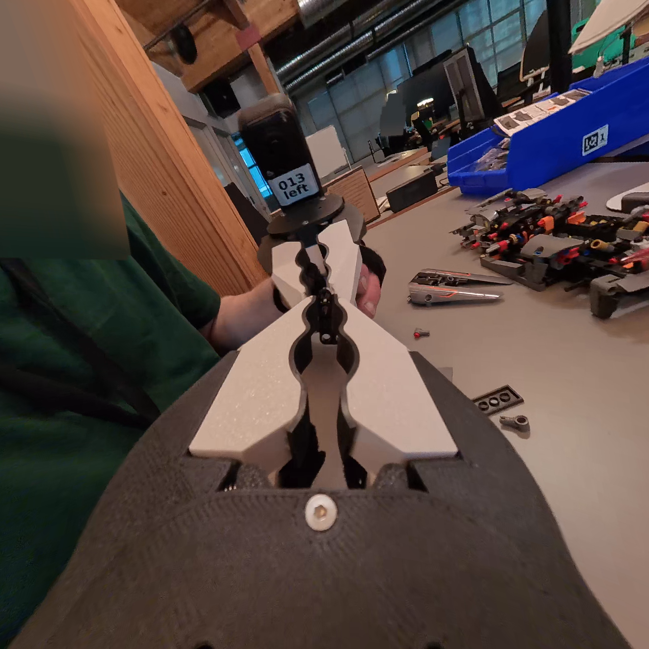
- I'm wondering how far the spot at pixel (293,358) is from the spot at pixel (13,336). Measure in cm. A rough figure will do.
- 22cm
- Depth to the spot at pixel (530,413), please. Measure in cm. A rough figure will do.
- 18cm
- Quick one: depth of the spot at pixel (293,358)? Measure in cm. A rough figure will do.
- 9cm
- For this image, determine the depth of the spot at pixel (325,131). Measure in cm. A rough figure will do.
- 426cm
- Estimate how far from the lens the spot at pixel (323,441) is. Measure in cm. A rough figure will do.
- 24cm
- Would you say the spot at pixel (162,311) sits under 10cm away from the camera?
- no
